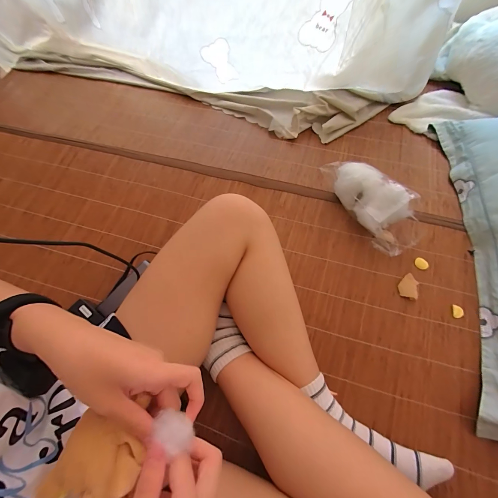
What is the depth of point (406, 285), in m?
0.497
